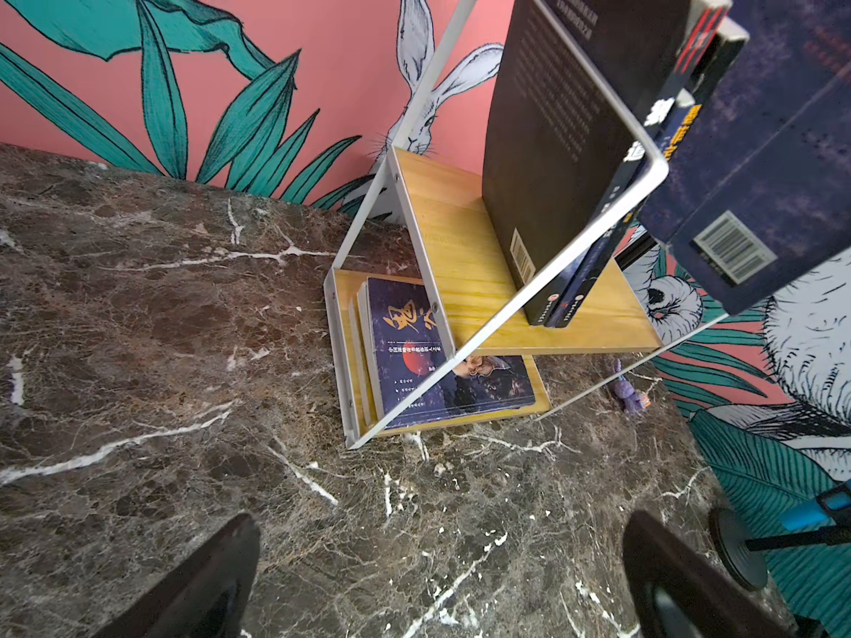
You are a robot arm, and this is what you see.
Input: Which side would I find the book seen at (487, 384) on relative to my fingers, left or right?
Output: Right
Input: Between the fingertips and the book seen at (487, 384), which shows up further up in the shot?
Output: The book seen at (487, 384)
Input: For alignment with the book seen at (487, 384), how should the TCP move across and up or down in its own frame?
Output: Right by 57 millimeters; down by 171 millimeters
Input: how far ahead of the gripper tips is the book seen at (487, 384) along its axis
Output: About 296 millimeters
